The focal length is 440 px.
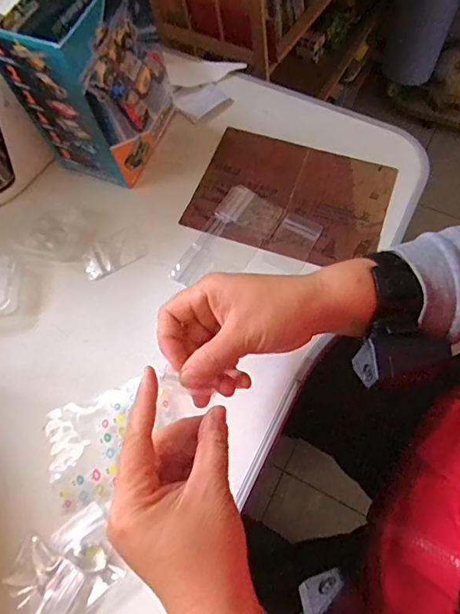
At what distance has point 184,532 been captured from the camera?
258mm

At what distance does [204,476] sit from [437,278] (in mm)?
206

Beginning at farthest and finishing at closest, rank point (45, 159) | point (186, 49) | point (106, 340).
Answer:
point (186, 49) → point (45, 159) → point (106, 340)

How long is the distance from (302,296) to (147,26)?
0.959ft

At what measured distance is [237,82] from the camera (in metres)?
0.50

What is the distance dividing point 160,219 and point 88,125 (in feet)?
0.36

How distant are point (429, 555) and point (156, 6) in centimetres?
82.1

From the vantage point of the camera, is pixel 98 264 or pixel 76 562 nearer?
pixel 76 562

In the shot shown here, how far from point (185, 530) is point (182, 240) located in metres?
0.26

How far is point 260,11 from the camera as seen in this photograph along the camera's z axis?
1.980 feet

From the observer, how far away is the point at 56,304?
436 millimetres

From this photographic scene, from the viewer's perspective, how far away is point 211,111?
1.634 feet

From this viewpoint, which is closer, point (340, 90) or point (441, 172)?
point (340, 90)

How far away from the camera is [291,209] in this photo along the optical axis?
1.447 feet

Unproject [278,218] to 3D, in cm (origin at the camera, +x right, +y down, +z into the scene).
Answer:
(5.0, -9.1, 43.7)

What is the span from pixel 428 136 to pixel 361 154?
1.07 meters

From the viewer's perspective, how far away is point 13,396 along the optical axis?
0.41 m

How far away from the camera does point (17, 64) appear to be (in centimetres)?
33.9

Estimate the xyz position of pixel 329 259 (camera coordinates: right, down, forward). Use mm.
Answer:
(96, -47, 417)

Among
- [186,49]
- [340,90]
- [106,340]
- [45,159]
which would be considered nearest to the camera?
[106,340]

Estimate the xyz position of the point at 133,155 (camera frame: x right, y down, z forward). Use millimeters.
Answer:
(-96, -155, 445)

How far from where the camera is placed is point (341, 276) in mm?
309

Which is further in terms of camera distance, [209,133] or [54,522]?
[209,133]
